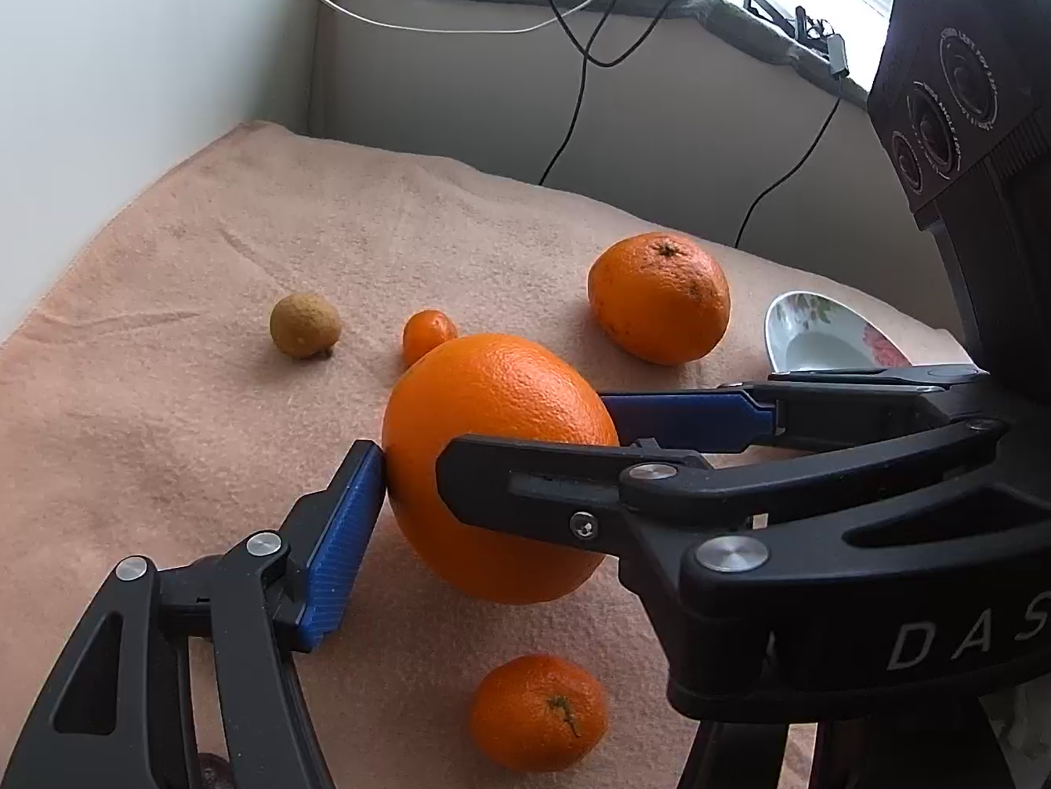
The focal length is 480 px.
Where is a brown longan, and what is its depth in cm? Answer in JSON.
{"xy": [304, 325], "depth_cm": 17.9}
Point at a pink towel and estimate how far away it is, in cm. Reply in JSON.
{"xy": [124, 398], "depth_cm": 14.4}
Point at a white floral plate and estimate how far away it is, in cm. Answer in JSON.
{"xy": [821, 343], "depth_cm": 27.7}
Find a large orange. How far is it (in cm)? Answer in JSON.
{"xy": [489, 390], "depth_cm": 11.2}
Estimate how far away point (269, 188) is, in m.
0.268
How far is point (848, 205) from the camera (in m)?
0.478
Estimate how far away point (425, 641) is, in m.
0.121
